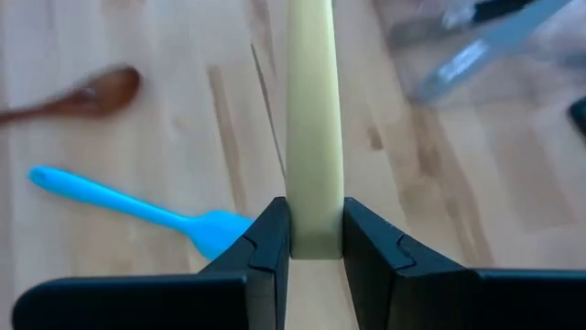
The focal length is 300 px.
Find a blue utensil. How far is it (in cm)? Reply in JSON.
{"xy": [214, 229], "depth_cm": 23.2}
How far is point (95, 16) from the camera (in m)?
0.28
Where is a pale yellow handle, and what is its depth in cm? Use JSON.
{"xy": [314, 129], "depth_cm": 9.8}
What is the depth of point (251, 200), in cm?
24.1
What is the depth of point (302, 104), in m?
0.10
